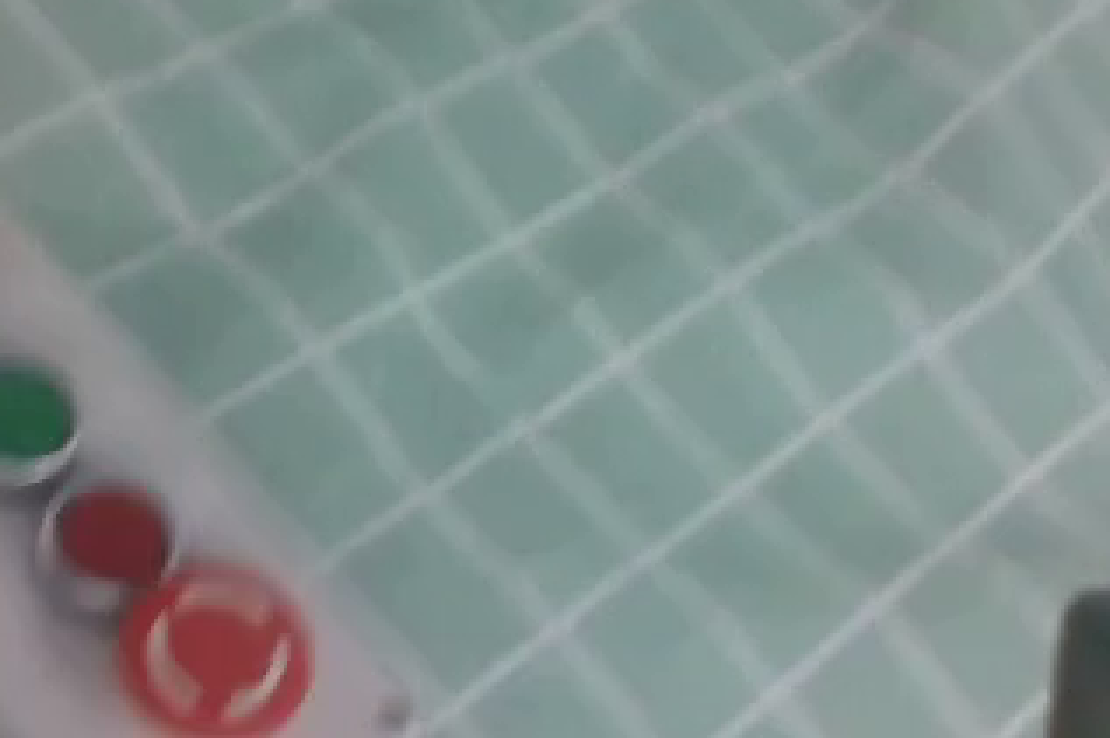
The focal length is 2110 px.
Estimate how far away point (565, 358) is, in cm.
58.2
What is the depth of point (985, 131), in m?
0.669
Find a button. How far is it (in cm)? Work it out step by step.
Location: (211, 648)
Endpoints: (120, 654), (309, 654)
Size in the image = 309 - 120 = 189 px
Real size ~ 4.0 cm
Distance from the camera = focal length * real size / size in the image = 2110 * 4.0 / 189 = 44.7 cm
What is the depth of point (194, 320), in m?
0.553
